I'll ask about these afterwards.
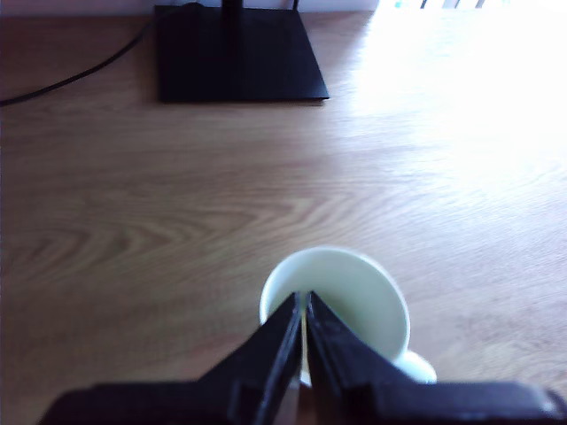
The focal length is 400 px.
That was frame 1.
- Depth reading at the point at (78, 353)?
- The camera is 252 mm from the point at (78, 353).
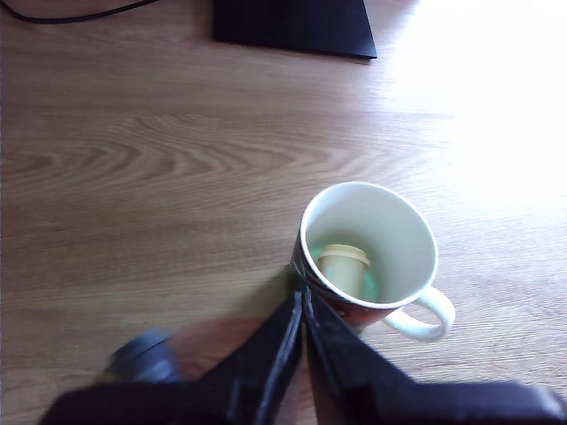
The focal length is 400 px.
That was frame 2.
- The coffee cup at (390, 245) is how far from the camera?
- Roughly 274 mm from the viewpoint.
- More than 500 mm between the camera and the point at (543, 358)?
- no
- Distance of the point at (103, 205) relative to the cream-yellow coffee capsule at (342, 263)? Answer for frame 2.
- My estimate is 183 mm.
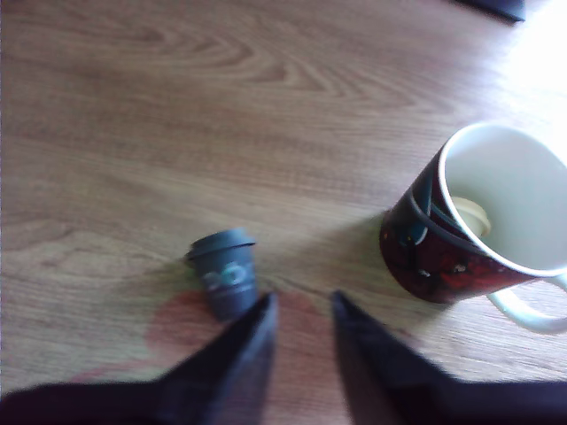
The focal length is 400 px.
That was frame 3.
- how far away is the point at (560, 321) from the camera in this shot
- Its depth is about 204 mm.
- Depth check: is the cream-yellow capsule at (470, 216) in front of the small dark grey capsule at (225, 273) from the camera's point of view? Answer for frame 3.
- no
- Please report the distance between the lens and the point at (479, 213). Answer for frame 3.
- It's roughly 256 mm from the lens.
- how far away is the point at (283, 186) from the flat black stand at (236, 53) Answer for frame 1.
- Somewhere around 182 mm.
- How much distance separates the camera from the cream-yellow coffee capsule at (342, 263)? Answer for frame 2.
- It's roughly 294 mm from the lens.
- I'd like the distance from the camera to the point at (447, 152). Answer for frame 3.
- Estimated at 193 mm.
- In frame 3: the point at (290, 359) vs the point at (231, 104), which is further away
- I think the point at (231, 104).
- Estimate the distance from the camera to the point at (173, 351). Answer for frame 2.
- About 258 mm from the camera.
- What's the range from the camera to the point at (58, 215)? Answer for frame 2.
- The depth is 293 mm.
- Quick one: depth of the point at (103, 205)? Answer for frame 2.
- Looks like 304 mm.
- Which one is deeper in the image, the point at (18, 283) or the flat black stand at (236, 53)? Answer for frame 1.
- The flat black stand at (236, 53) is more distant.
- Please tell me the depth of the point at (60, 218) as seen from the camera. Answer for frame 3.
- I'd estimate 221 mm.
